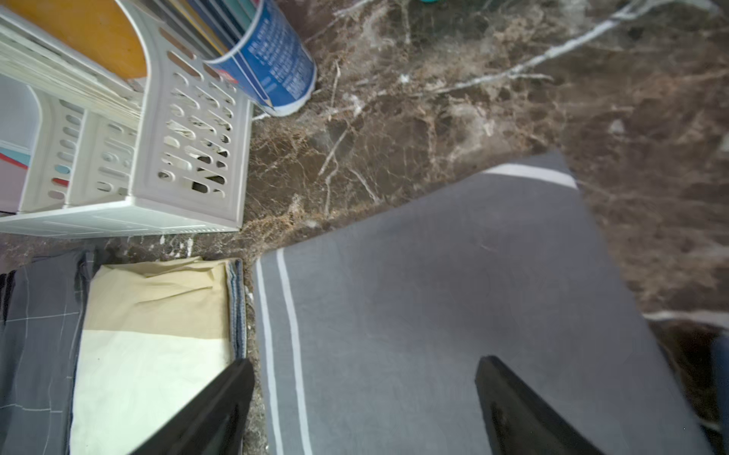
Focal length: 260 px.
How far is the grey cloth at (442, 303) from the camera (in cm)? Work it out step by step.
Physical size ≈ 25.4 cm
Opposite edges: (256, 304), (634, 303)
Size in pixels = √((634 - 256)² + (304 - 303)²) = 378 px
Distance from the camera = focal length · physical size / size in pixels = 260 · 25.4 / 378 = 17.5 cm
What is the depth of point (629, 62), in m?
0.152
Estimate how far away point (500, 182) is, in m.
0.168
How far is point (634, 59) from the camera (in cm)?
15.2
